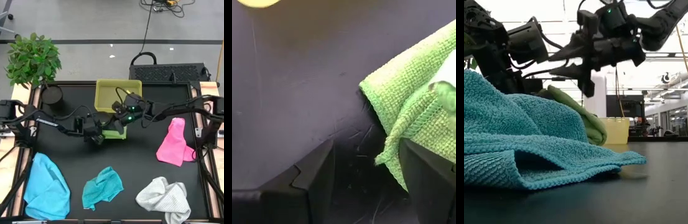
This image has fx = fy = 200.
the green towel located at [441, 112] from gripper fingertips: 4.7 centimeters
